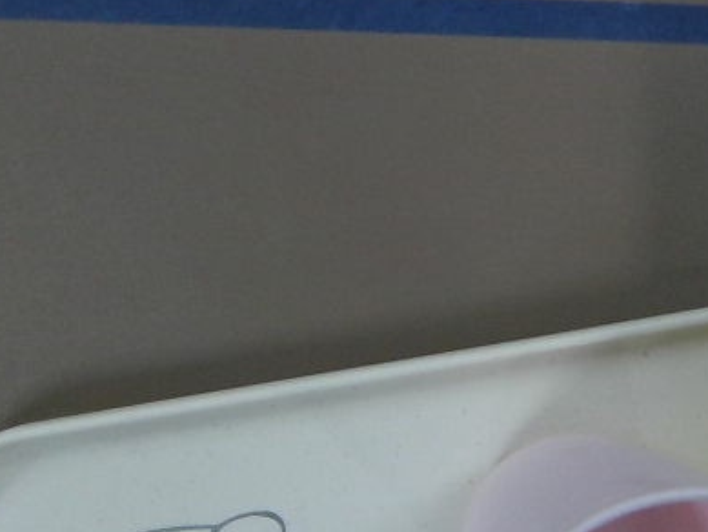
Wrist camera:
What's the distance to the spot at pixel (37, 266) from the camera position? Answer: 21.6 centimeters
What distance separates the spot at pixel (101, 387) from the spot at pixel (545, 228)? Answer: 11.9 centimeters
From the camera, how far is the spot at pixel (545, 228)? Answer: 21.4 centimeters
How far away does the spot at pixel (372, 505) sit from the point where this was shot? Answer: 22.3 centimeters
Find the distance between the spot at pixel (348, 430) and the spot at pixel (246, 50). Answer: 9.9 centimeters
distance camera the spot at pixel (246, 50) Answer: 20.8 centimeters
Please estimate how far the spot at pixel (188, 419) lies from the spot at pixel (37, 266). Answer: 5.3 centimeters
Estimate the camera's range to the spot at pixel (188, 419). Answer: 21.9 centimeters
